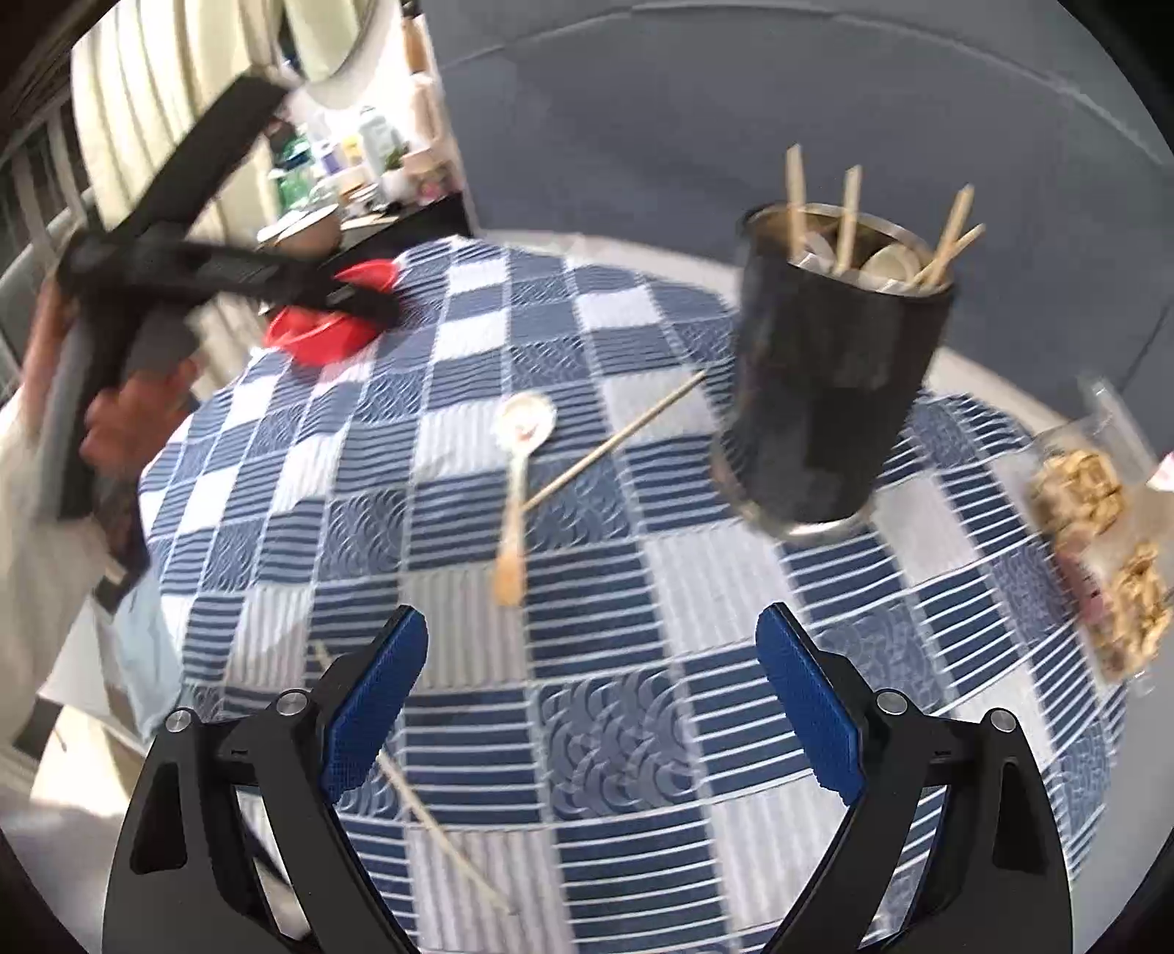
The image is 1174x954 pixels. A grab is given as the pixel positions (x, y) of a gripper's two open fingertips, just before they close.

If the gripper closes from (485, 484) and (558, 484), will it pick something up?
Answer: Yes

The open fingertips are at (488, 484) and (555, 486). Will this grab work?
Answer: Yes

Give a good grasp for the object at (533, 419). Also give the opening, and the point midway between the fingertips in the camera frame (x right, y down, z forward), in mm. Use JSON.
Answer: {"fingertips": [[497, 495], [543, 488]], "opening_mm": 30, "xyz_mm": [-41, 3, 287]}

